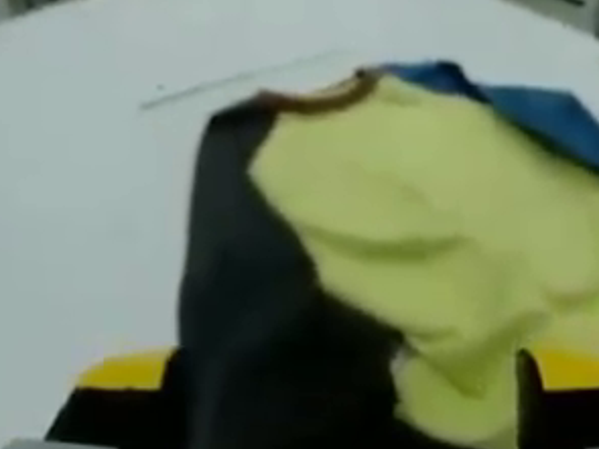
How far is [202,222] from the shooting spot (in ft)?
0.93

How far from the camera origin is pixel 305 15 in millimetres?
593

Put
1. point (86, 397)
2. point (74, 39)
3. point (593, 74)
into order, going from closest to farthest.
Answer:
1. point (86, 397)
2. point (593, 74)
3. point (74, 39)

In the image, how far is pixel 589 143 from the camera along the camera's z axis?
0.30 metres

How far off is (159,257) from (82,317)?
64 millimetres

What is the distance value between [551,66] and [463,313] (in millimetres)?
456

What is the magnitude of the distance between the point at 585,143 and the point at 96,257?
389mm

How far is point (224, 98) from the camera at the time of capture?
1.335 feet

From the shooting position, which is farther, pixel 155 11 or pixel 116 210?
pixel 155 11

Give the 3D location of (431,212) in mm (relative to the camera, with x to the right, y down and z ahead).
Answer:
(88, -7, 280)

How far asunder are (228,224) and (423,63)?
298 millimetres

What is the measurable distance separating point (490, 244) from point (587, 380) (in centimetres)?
15.9

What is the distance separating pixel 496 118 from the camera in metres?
0.37

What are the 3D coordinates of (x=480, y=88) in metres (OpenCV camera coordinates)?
(0.184, -0.138, 0.399)

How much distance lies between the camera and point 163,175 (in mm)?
323

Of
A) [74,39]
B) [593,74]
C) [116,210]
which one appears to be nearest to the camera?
[116,210]

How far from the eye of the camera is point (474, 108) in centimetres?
38.0

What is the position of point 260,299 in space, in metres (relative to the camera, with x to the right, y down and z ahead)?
(-0.020, 0.038, 0.219)

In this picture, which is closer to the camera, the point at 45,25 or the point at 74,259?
the point at 74,259

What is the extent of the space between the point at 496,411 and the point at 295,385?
0.292 ft

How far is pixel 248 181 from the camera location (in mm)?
299

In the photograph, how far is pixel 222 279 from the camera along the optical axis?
0.24m

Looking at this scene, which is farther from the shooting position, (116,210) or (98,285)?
(116,210)
